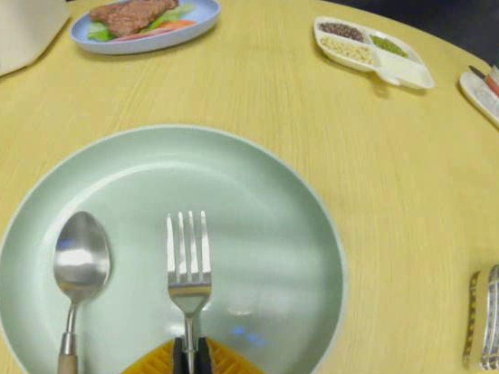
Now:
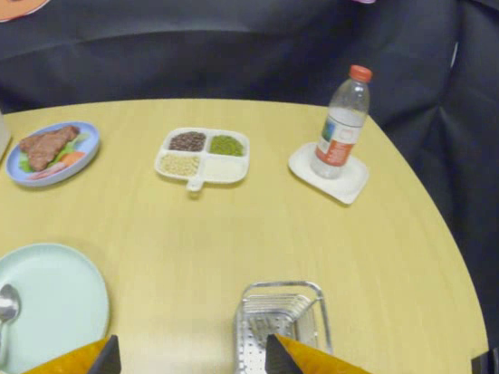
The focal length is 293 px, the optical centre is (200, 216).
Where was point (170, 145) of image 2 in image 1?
[324, 29]
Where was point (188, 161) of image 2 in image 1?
[359, 50]
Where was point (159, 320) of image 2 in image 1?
[398, 276]
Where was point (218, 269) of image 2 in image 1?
[446, 198]
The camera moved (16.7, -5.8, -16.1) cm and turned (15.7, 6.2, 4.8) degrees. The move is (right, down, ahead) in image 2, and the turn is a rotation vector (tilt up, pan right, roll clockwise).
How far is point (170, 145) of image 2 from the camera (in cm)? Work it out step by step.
Same point in image 1: (324, 29)
Lens distortion: too large to triangulate
Depth by eye ~ 53.5 cm
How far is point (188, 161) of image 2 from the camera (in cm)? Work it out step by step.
Same point in image 1: (359, 50)
Lens distortion: too large to triangulate
Depth by eye ~ 49.5 cm
